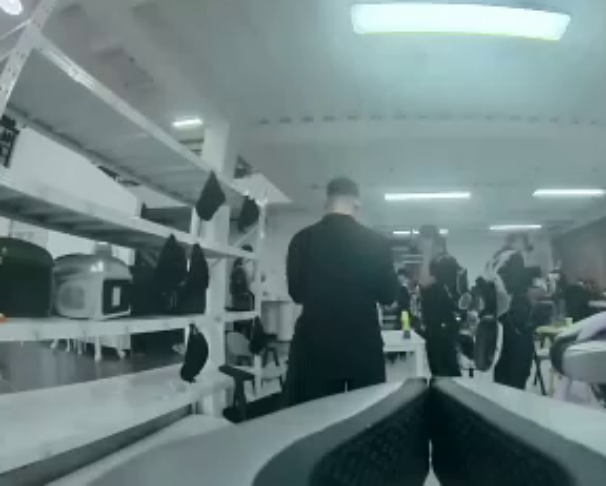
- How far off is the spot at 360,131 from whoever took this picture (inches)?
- 127in
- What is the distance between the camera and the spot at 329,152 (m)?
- 3.94m
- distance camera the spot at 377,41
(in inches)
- 80in
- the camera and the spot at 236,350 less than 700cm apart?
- yes
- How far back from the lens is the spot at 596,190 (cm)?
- 348cm
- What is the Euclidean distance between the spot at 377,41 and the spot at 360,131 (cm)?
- 122cm
